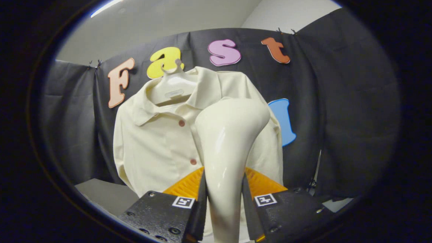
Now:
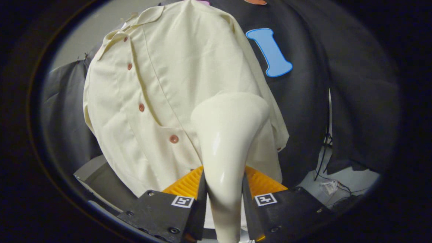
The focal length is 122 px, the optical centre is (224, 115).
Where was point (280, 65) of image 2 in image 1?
[287, 136]
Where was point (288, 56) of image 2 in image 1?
[295, 127]
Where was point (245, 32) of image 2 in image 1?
[266, 102]
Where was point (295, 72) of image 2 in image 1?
[297, 141]
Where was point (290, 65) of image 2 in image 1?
[294, 135]
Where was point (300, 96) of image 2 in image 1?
[296, 159]
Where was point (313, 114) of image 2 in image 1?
[304, 171]
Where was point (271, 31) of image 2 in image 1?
[287, 102]
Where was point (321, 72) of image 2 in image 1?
[318, 137]
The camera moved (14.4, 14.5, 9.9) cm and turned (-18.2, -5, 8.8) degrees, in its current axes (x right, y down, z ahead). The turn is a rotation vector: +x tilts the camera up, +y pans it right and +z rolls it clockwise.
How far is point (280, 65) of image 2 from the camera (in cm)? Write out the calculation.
Same point in image 1: (287, 136)
Lens distortion: too large to triangulate
Estimated depth ≈ 47.4 cm
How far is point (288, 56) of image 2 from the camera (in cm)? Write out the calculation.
Same point in image 1: (295, 127)
Lens distortion: too large to triangulate
Estimated depth ≈ 46.4 cm
